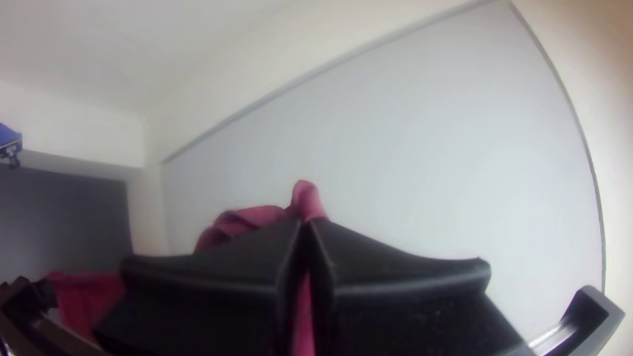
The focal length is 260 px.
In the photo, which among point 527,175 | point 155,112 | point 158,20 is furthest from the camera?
point 155,112

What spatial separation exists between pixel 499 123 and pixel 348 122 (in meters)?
0.477

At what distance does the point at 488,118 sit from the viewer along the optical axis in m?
0.624

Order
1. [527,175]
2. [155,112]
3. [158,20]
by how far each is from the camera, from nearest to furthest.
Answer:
[527,175] < [158,20] < [155,112]

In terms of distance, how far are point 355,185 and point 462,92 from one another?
0.438 meters

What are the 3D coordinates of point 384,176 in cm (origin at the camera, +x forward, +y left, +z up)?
(75.7, -20.0, 0.4)

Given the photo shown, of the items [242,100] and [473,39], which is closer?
[473,39]

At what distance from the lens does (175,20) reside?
79.2cm

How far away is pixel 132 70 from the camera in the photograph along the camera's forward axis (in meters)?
0.948

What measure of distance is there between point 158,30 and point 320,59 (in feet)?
2.297

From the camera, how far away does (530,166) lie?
0.561 metres

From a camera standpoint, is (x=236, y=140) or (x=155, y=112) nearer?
(x=236, y=140)

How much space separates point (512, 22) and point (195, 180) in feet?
4.678

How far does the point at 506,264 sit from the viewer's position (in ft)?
1.899

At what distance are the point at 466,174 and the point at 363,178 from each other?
1.023 feet

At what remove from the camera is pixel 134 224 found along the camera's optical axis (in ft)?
4.583

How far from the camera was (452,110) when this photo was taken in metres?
0.672

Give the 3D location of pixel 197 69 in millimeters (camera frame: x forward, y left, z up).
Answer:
(1103, 585, 521)

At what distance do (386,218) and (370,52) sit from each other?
21.14 inches

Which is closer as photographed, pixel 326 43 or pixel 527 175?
pixel 527 175

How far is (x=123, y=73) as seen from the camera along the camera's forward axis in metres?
0.941

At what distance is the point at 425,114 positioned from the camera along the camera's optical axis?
2.319 ft

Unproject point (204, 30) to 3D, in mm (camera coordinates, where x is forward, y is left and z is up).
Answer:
(901, 472, 613)
